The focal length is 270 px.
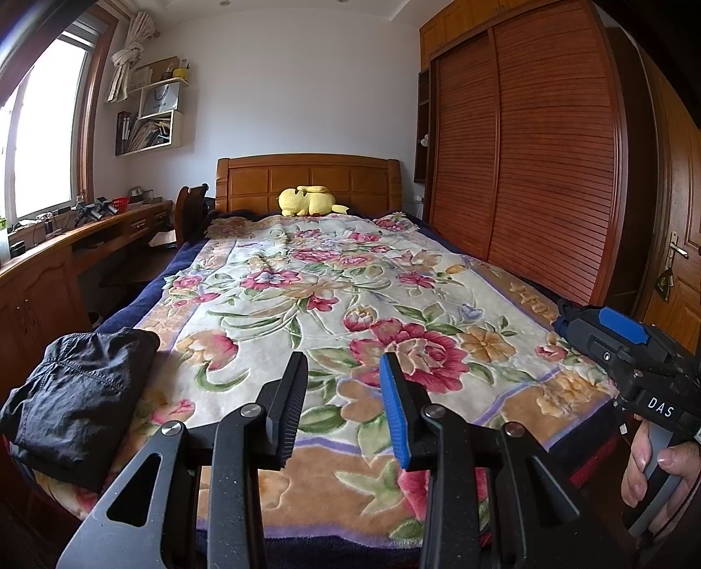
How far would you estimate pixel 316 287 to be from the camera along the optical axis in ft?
2.85

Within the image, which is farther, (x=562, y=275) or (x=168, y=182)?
(x=168, y=182)

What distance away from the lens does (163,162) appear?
1.62 metres

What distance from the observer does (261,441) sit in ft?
0.23

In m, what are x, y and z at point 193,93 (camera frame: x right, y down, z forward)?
(-1.188, -1.594, 1.423)

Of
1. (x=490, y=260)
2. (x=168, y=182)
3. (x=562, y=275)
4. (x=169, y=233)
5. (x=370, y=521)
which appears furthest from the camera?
(x=168, y=182)

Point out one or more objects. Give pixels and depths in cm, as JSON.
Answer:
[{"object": "bed", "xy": [127, 315], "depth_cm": 60.6}, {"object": "floral blanket", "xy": [280, 306], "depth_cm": 74.1}]

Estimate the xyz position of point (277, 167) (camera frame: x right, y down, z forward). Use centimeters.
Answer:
(-50.2, -95.6, 181.5)

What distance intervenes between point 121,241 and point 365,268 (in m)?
1.40

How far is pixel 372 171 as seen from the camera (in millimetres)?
1970

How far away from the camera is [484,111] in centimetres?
105.5

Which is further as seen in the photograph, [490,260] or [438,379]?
[490,260]

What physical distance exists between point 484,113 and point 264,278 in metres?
1.38

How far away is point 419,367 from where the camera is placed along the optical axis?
0.53 m

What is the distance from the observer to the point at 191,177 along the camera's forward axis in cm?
174.7

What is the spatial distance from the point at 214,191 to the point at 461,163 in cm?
176.1

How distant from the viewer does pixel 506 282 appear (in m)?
0.85

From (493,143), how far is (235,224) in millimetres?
1578
